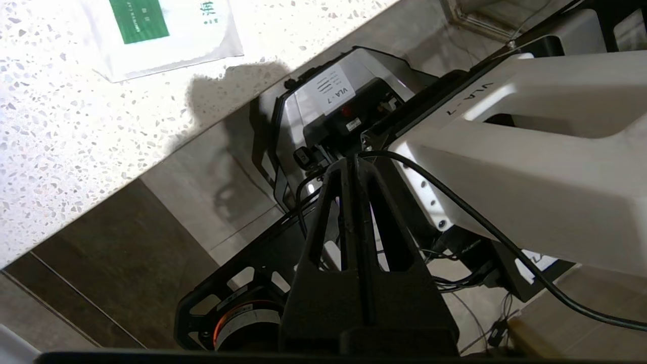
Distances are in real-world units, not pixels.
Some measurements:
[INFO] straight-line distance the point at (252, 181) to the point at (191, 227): 27 cm.
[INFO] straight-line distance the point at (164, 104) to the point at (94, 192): 8 cm.
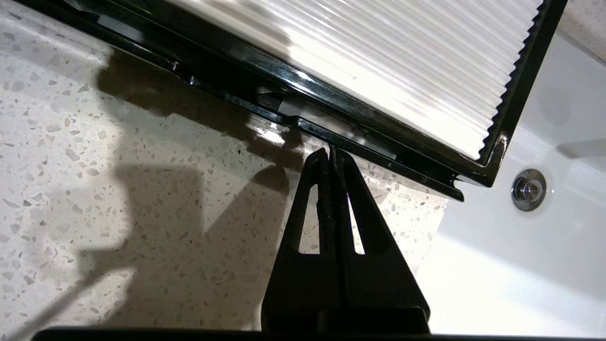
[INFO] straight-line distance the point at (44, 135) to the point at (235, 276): 12 cm.
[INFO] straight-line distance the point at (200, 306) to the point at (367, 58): 15 cm.
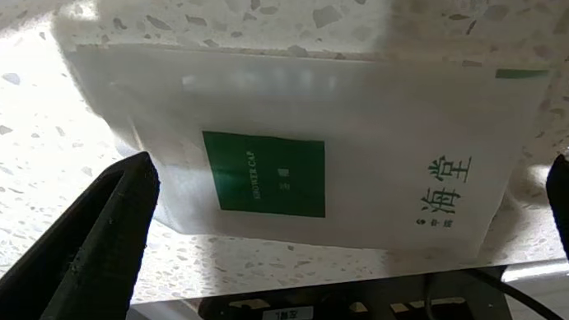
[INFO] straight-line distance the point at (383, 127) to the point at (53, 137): 9 cm.
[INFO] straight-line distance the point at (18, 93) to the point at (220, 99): 5 cm.
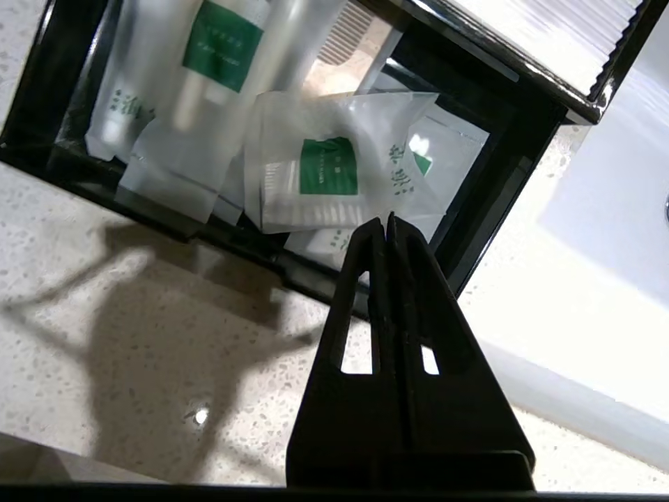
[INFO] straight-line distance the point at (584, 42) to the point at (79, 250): 26 cm.
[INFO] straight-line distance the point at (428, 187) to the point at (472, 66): 6 cm.
